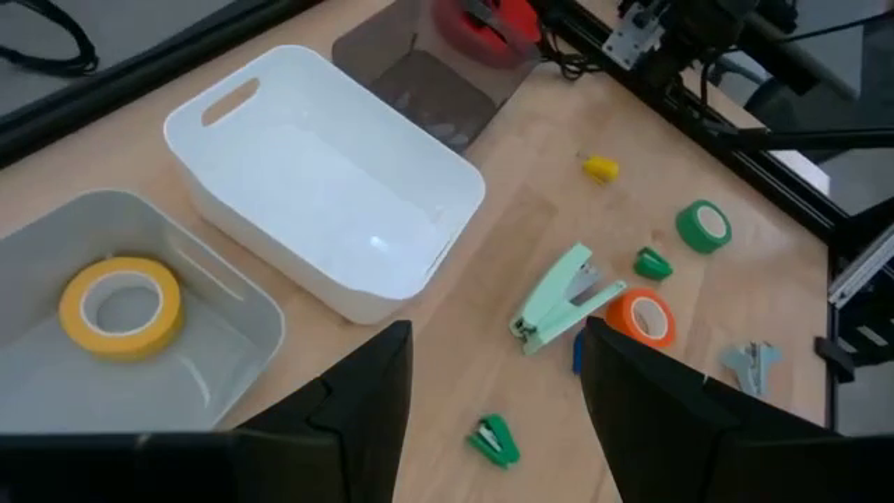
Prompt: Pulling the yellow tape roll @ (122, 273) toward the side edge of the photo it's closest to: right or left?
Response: left

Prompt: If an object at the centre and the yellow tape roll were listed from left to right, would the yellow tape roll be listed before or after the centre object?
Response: before

